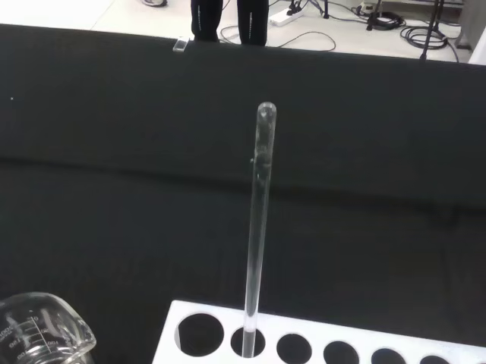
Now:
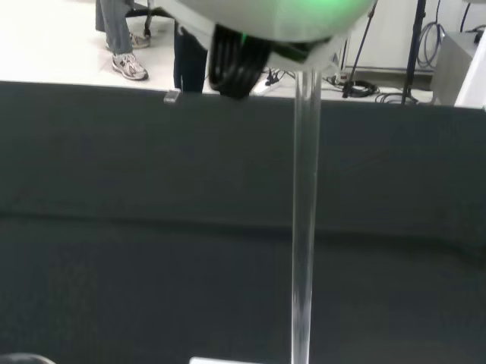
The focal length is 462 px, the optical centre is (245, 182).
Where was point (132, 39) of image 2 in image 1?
out of view
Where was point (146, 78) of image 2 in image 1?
[165, 4]
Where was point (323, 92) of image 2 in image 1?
[347, 23]
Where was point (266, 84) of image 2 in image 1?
[288, 14]
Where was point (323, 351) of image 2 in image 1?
[293, 292]
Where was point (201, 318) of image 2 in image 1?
[194, 260]
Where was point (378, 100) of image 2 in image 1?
[403, 34]
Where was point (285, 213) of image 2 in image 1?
[276, 168]
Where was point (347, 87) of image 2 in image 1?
[372, 19]
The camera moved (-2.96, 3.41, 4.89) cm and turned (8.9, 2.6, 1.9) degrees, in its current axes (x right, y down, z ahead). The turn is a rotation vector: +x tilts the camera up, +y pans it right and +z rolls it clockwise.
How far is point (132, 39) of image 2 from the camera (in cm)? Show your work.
Same point in image 1: out of view, so can't triangulate
Estimated depth ≈ 309.4 cm
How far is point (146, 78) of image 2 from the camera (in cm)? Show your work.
Same point in image 1: (165, 4)
Lens distortion: small
Corrected for the turn = (165, 4) rotated by (-8.9, -2.6, -1.9) degrees = (143, 84)
Parallax in y = 84 − 78 = 6 px, too small to triangulate
Estimated depth ≈ 265.1 cm
